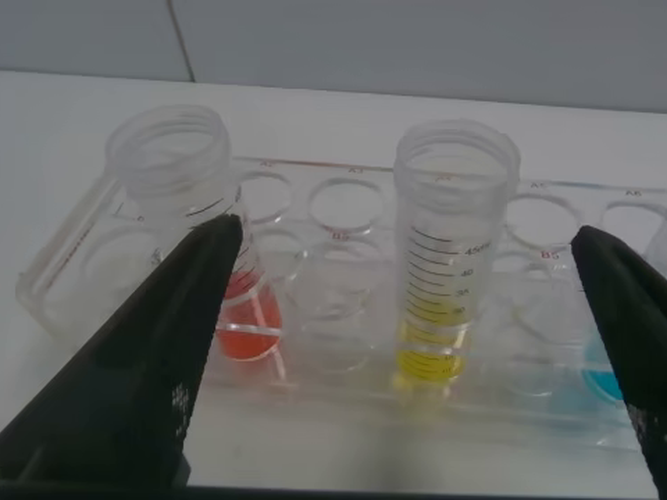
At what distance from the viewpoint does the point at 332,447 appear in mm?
181

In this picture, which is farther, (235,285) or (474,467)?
(474,467)

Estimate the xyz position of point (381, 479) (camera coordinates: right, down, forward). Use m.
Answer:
(0.019, 0.089, 0.171)

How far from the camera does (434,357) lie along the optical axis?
153 mm

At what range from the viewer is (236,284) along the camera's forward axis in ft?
0.484

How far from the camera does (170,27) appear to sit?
0.348m

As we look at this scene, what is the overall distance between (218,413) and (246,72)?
270 mm

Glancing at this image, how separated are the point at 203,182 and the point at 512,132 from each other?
0.867 ft

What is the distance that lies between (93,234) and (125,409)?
226 mm

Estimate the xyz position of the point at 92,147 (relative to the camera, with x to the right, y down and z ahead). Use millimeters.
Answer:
(-168, -71, 328)

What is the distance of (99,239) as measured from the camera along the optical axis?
26.5 centimetres

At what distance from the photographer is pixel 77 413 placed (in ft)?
0.229

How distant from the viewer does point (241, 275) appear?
0.146 meters

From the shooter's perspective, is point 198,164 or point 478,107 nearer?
point 198,164

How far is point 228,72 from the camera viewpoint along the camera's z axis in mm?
367

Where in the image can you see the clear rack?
(342, 209)

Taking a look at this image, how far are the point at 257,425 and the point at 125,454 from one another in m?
0.126

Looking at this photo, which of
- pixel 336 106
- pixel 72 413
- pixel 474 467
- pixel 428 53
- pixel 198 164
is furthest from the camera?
pixel 336 106
